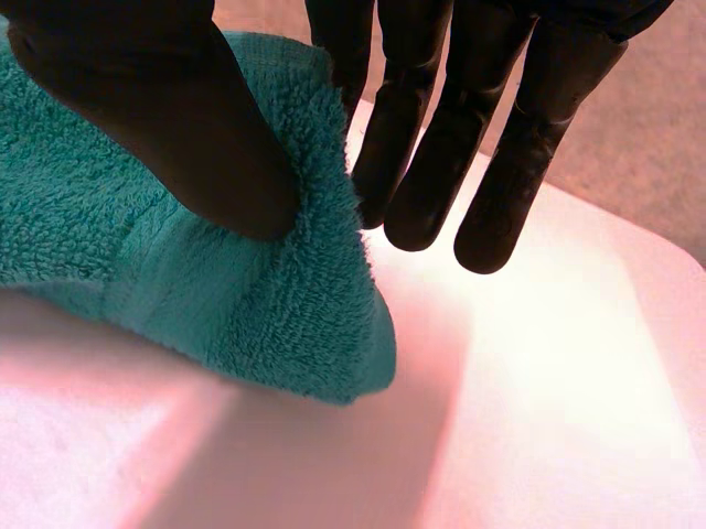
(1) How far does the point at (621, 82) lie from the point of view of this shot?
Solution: 20.8 in
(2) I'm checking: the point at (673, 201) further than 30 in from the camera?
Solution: no
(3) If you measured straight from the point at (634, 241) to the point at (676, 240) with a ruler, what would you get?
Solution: 4.8 in
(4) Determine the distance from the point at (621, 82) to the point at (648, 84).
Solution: 1.1 in
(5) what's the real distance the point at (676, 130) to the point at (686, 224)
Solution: 5.0 in
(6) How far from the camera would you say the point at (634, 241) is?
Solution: 20.3 in
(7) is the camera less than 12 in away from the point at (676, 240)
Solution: no
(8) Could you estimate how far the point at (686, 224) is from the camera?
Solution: 22.5 in
